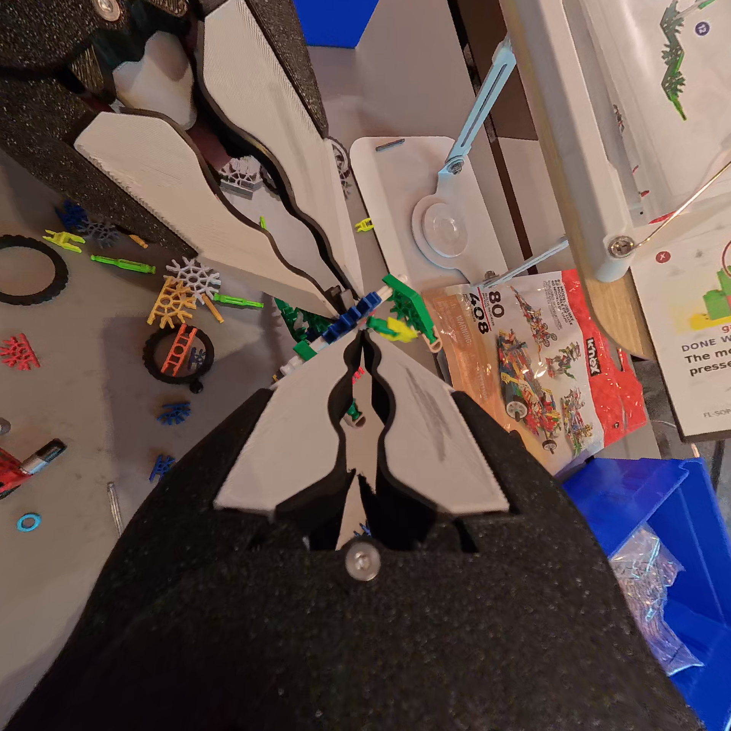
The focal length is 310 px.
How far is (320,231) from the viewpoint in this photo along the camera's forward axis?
0.123 metres

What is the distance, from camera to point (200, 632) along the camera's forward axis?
0.043 meters

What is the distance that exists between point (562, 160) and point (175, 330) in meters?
0.281

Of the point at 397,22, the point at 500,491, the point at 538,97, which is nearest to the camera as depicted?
the point at 500,491

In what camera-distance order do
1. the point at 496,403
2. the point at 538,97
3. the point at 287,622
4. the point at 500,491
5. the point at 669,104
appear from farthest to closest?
the point at 496,403
the point at 538,97
the point at 669,104
the point at 500,491
the point at 287,622

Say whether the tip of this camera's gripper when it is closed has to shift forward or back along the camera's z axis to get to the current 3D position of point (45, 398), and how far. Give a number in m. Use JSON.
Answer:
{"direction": "forward", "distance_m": 0.043}

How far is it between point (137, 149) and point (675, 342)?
0.267 metres

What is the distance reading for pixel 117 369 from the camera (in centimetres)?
21.2

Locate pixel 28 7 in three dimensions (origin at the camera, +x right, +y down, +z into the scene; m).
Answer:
(-0.081, -0.086, 0.074)

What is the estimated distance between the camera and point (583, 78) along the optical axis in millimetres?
164

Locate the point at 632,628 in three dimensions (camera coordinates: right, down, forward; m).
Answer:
(0.041, 0.041, 0.047)

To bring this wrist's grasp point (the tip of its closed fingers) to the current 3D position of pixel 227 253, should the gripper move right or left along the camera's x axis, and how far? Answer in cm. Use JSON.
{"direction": "left", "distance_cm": 5.1}

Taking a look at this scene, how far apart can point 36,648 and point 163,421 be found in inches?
5.51

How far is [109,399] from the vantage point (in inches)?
8.20

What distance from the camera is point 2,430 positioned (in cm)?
18.1

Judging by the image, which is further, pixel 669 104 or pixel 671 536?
pixel 671 536

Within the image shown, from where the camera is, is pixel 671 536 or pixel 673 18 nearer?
pixel 673 18

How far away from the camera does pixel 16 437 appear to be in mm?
187

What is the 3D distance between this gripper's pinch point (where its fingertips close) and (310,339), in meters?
0.038

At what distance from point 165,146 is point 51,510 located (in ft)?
0.741

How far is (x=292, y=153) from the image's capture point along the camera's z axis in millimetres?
109

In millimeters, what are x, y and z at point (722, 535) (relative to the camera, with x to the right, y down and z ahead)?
(381, 181, 327)

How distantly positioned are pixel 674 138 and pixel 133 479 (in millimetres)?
374

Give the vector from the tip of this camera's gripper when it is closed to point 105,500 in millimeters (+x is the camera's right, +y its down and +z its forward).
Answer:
(-170, 103, 48)

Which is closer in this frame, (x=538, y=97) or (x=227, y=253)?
(x=227, y=253)

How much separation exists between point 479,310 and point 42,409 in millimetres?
379

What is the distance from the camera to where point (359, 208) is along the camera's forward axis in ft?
1.018
